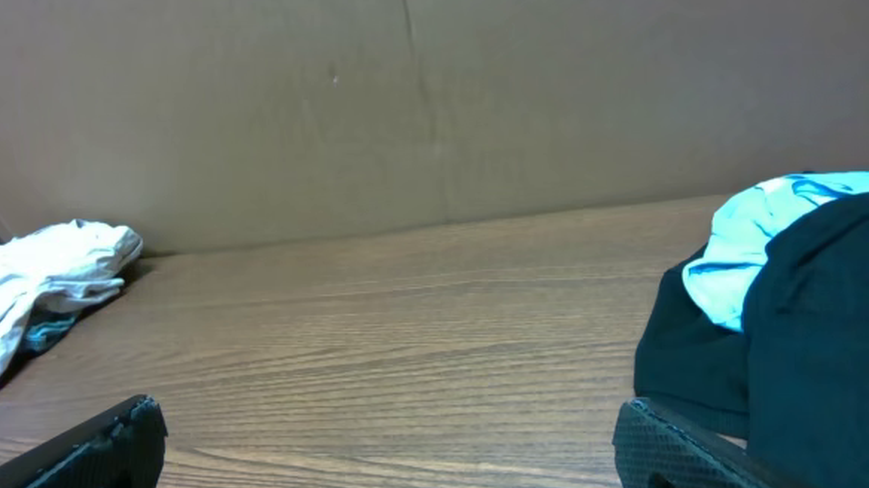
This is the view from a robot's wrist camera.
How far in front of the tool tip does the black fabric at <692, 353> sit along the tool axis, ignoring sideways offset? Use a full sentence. For the fingertips to be even with the black fabric at <692, 353>, the arm must advance 19.6 cm.
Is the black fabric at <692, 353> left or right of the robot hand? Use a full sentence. With the gripper as reference, the black fabric at <692, 353> sits to the right.
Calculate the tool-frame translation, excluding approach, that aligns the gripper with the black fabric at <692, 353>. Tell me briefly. Go 20.6 cm right and 13.0 cm down.
